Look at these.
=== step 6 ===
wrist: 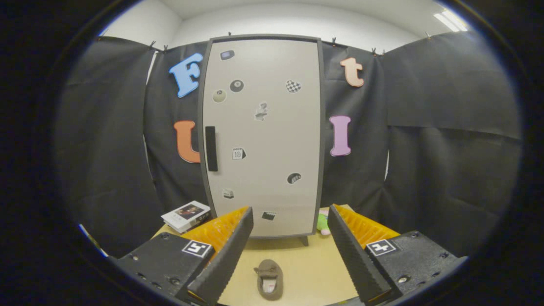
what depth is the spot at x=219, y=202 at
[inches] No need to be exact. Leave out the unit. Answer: 20
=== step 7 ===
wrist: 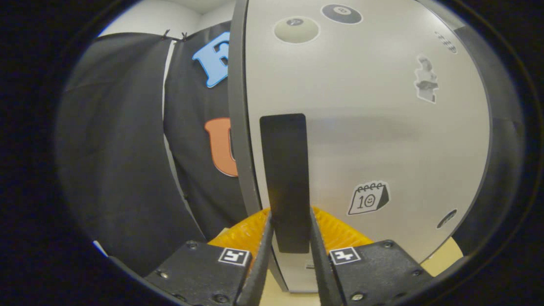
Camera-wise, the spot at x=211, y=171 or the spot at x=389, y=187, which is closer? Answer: spot at x=389, y=187
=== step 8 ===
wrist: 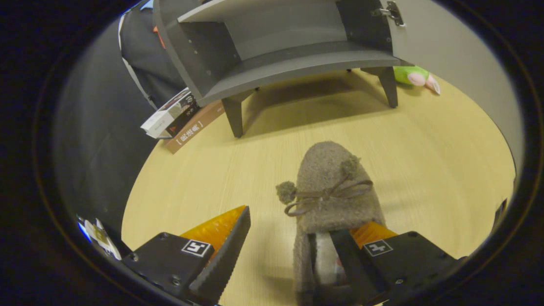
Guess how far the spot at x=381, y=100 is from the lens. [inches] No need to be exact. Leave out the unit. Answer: 12
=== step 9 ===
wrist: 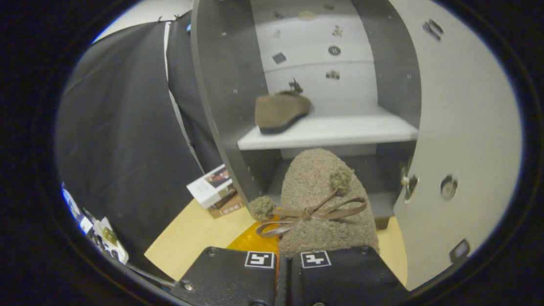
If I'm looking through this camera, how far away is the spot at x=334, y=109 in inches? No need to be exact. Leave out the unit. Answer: 17
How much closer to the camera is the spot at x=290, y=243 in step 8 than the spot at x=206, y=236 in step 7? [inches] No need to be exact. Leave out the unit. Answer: 27
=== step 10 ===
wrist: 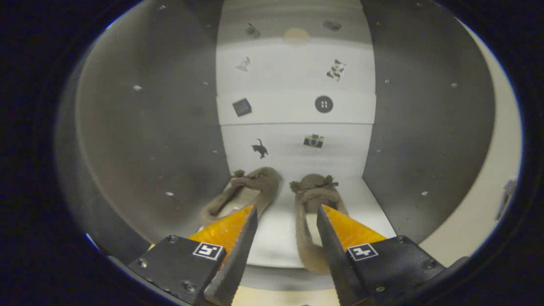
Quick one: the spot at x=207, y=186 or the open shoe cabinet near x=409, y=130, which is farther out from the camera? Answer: spot at x=207, y=186
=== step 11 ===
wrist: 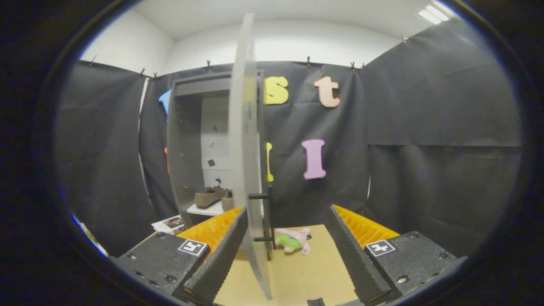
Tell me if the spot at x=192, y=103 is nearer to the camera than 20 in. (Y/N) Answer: N
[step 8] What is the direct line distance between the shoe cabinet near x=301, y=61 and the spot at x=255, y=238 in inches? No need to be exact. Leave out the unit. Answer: 13
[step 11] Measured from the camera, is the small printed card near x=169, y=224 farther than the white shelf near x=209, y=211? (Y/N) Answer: Y
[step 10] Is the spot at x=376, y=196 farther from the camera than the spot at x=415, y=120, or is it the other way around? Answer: spot at x=376, y=196
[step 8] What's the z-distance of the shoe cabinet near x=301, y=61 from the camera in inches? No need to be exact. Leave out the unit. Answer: 9
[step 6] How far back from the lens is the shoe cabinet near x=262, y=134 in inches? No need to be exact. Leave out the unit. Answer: 18
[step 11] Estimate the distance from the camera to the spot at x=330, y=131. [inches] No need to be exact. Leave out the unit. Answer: 40
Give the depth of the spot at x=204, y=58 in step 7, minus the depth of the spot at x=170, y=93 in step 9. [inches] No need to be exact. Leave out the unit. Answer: -6
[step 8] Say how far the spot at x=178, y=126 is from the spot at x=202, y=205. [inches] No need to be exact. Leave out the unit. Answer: 12
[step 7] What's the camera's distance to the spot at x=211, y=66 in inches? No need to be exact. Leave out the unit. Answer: 26
